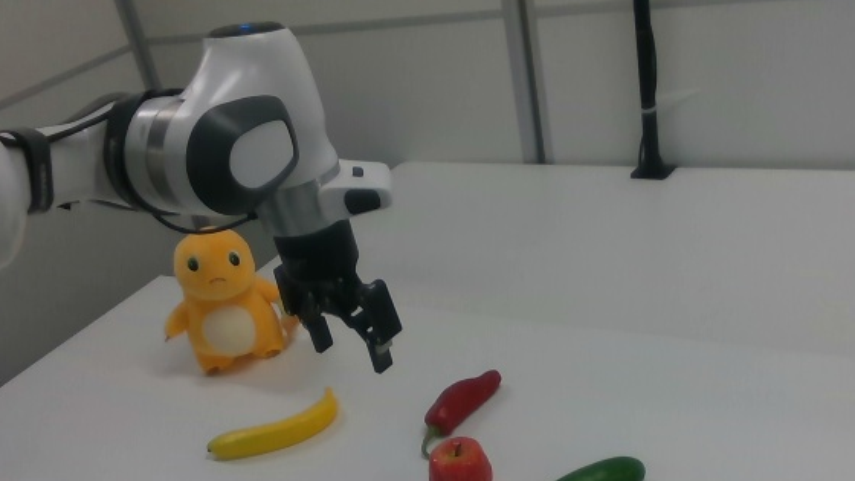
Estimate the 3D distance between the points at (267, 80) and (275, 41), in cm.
3.2
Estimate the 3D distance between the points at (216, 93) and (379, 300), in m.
0.245
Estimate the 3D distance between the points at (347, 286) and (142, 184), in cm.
21.7
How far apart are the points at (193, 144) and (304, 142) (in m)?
0.120
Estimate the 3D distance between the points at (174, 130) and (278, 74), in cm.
10.4
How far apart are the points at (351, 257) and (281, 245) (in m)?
0.068
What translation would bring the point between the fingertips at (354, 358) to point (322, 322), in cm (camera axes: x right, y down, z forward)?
-3.6, -3.8, 1.4
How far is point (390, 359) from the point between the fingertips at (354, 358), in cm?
5.6
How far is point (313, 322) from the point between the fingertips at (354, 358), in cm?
5.8
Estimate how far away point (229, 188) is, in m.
0.737
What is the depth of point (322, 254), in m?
0.870
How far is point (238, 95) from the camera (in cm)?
74.7
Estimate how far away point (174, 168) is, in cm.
72.8
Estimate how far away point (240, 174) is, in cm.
73.8
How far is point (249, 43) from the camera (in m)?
0.756
